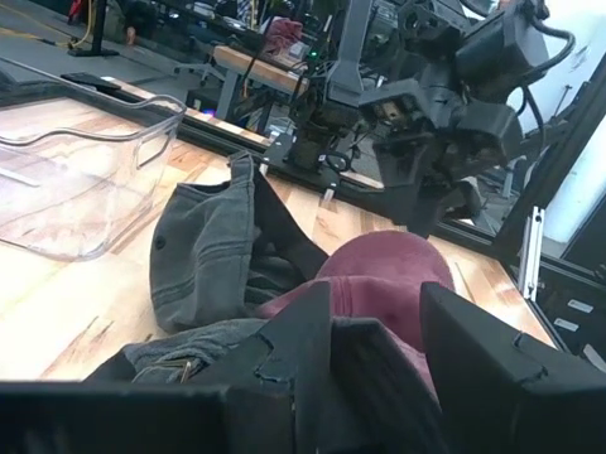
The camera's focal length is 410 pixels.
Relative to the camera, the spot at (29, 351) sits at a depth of 249 millimetres.
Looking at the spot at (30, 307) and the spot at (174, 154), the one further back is the spot at (174, 154).
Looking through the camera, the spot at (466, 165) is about 382 millimetres away.
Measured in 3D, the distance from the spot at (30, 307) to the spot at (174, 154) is 345 millimetres.
